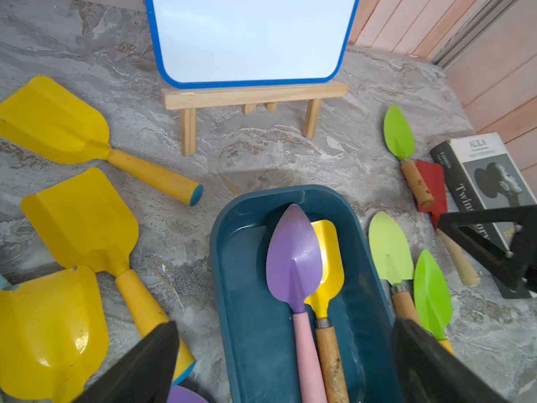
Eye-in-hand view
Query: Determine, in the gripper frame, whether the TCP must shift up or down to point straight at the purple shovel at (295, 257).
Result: down
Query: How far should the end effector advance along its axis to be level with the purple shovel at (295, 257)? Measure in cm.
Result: 15.6 cm
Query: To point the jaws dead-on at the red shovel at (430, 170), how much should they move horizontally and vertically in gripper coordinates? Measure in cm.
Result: right 26.4 cm / down 7.2 cm
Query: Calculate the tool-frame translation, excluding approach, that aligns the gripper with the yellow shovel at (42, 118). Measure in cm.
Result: left 24.6 cm / up 4.3 cm
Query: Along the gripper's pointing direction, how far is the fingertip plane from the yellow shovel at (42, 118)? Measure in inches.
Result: 7.4 in
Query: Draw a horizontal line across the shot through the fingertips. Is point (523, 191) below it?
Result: no
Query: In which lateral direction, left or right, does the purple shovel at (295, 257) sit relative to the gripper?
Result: right
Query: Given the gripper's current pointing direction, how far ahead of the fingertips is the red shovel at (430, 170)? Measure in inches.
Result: 13.5 in
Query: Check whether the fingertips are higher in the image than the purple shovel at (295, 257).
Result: no
